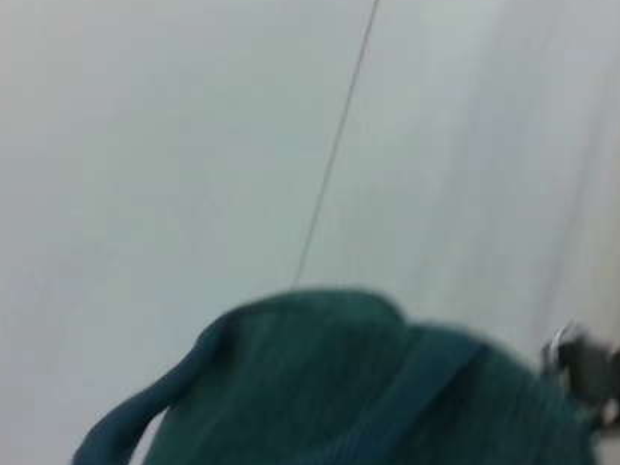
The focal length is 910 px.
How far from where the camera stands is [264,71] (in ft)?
1.941

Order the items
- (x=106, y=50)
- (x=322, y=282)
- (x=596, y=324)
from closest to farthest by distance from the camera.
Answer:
(x=106, y=50) → (x=322, y=282) → (x=596, y=324)

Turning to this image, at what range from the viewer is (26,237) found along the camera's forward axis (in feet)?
1.504

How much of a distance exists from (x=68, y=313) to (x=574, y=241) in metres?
0.924

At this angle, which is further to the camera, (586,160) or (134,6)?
(586,160)

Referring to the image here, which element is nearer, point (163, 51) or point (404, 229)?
point (163, 51)

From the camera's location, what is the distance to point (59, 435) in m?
0.515

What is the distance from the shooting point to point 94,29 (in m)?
0.463

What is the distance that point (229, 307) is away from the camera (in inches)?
24.61

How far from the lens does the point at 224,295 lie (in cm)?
61.7

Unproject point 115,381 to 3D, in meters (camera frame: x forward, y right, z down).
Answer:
(0.545, -0.117, 0.090)

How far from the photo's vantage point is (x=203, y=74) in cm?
54.2

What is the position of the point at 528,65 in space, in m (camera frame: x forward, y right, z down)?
(0.967, 0.225, -0.172)

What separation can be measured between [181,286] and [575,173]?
0.763 metres

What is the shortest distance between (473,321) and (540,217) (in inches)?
7.28

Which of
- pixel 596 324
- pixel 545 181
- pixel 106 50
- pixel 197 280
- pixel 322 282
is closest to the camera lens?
pixel 106 50

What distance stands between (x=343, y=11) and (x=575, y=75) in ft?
1.750

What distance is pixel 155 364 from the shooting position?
1.878 feet

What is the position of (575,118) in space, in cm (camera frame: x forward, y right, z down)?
(114.2, 32.1, -13.9)

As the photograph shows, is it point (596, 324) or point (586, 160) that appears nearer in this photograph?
point (586, 160)

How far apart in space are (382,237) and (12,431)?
39.1 centimetres

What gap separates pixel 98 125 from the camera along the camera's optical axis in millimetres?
481

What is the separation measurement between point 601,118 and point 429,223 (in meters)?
0.484
